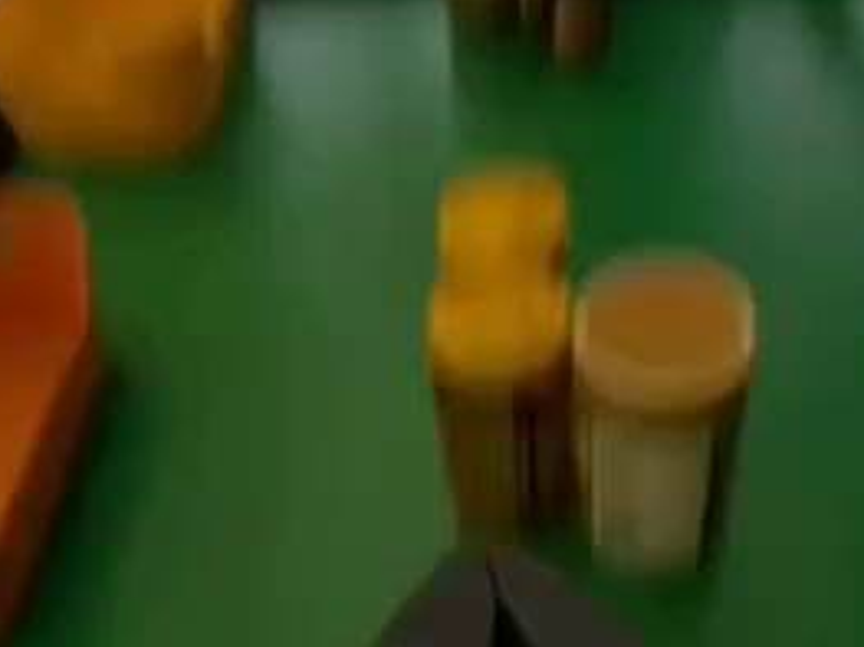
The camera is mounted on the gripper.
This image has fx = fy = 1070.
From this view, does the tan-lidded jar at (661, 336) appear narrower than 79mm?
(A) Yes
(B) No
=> (A) Yes
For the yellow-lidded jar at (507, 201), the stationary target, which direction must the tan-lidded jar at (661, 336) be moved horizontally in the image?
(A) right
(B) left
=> (B) left
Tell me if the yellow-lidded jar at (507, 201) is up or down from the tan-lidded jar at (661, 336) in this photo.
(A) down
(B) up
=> (B) up
